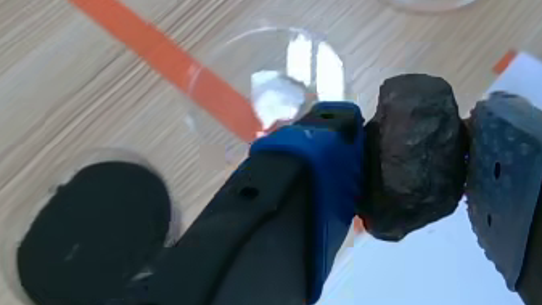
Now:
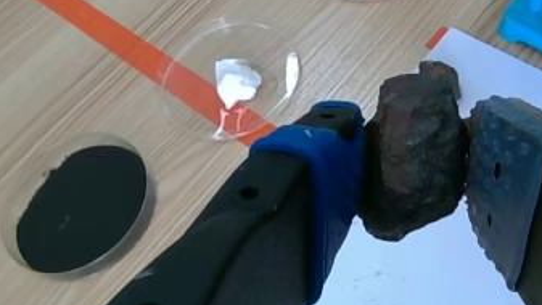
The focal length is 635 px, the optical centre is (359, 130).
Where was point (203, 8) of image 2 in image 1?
[236, 6]
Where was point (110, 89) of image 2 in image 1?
[127, 93]
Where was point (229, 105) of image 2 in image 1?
[266, 125]
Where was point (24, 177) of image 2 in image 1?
[27, 192]
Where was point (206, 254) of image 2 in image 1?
on the gripper
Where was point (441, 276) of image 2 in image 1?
out of view
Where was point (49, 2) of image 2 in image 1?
out of view
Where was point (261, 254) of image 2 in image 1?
on the gripper
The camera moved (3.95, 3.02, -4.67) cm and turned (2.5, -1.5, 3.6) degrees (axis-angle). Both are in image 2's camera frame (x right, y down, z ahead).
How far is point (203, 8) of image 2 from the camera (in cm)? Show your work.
Same point in image 1: (236, 6)
Lens distortion: small
Without the rotation = (236, 6) rotated by (-2.5, 1.5, -3.6) degrees = (247, 42)
Disparity in x = 247 - 203 = 44 px
Pixels from centre = 247 - 359 = -112 px
Depth = (focal length · move right - pixels from centre · move ahead) / disparity = (635 · 3.95 - (-112) · (-4.67)) / 44 = (2508.25 - 523.04) / 44 = 1985.21 / 44 = 45.1 cm
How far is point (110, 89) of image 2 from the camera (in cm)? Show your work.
Same point in image 1: (127, 93)
Lens distortion: small
Without the rotation = (127, 93) rotated by (-2.5, 1.5, -3.6) degrees = (145, 135)
Disparity in y = 135 - 89 = 46 px
Pixels from centre = 135 - 130 = 5 px
Depth = (focal length · move down - pixels from centre · move ahead) / disparity = (635 · 3.02 - 5 · (-4.67)) / 46 = (1917.7 - (-23.35)) / 46 = 1941.05 / 46 = 42.2 cm
